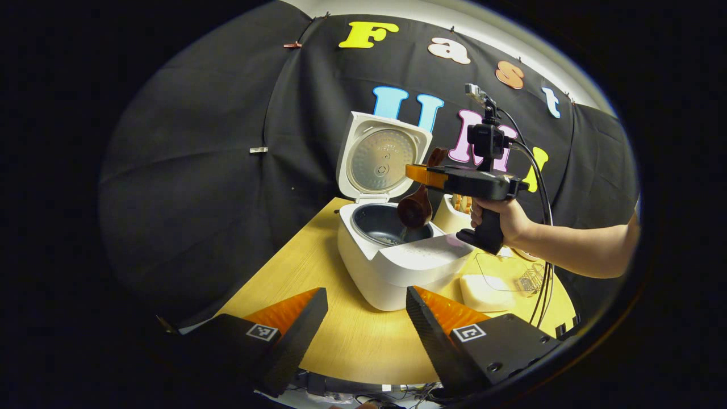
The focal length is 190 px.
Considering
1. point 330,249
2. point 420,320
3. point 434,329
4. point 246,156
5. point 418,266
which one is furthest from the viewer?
point 246,156

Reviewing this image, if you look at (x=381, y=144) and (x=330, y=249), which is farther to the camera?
(x=330, y=249)

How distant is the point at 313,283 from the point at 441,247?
0.289 metres

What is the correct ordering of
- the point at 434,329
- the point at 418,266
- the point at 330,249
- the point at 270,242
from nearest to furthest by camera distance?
1. the point at 434,329
2. the point at 418,266
3. the point at 330,249
4. the point at 270,242

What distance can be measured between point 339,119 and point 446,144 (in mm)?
501

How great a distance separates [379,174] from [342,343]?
452mm

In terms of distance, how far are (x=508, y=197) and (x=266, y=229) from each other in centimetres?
104.1

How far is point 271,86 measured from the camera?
0.594 metres

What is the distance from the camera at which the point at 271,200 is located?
0.847m

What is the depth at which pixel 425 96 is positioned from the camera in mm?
643

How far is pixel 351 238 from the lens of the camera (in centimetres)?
35.9

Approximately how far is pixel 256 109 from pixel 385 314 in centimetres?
97.2

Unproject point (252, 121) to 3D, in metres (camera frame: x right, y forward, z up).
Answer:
(-0.505, 0.613, 0.443)

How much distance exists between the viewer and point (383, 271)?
0.864 ft

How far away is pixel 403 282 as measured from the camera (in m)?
0.258

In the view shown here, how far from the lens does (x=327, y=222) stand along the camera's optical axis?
2.103ft

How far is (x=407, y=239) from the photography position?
495 mm

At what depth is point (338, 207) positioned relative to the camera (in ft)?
2.529

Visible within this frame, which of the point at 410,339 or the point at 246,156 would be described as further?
the point at 246,156

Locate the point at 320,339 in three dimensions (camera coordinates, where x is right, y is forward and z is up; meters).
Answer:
(-0.081, 0.238, -0.271)

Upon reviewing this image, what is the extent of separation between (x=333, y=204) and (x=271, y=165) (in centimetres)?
38.4

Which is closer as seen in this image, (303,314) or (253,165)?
(303,314)

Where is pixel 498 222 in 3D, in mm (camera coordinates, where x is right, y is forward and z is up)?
(203, 220, -25)
